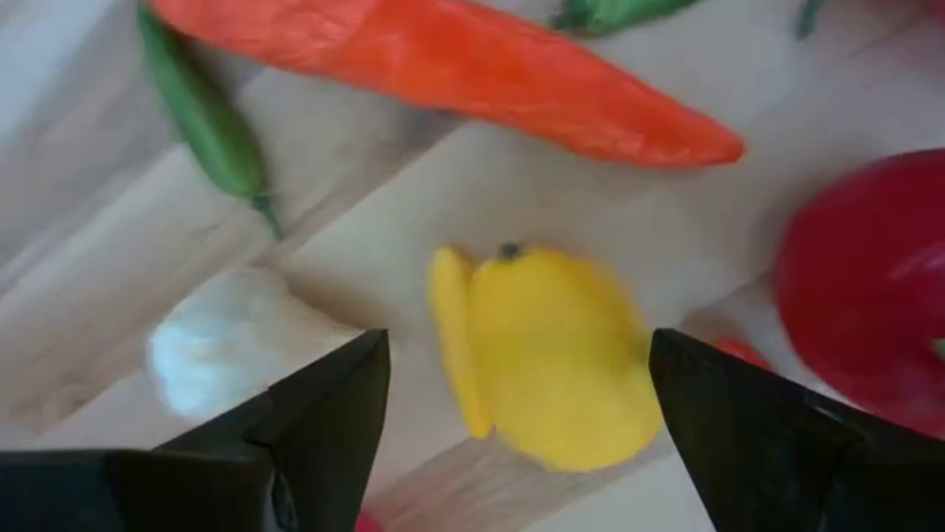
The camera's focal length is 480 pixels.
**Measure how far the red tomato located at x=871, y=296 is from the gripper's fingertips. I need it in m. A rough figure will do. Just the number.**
0.07

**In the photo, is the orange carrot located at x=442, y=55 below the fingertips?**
No

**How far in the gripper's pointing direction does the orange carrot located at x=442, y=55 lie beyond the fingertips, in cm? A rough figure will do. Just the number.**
2

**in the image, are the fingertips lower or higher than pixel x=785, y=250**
Lower

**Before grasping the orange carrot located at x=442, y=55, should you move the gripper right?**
No

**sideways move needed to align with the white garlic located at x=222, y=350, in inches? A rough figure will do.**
3 left

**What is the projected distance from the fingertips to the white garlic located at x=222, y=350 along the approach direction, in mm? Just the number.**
13

